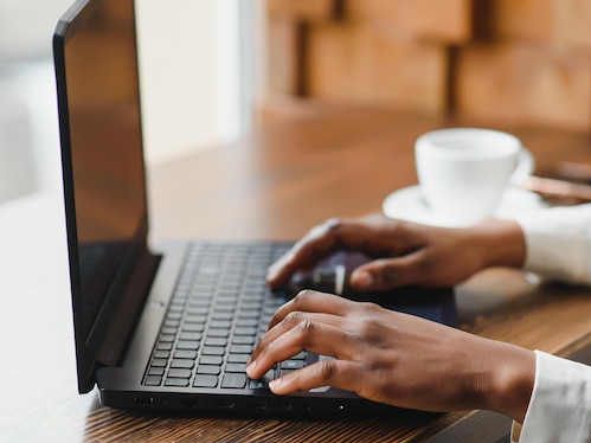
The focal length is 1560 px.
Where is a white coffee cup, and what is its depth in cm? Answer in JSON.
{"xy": [468, 172], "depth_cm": 144.2}
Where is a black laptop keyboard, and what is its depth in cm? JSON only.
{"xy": [218, 319], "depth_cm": 124.2}
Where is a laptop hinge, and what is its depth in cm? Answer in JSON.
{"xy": [128, 309], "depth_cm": 124.5}
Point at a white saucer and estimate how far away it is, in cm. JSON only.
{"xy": [423, 214], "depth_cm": 148.3}
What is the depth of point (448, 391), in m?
1.101
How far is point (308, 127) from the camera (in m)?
1.852
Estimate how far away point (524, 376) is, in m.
1.119
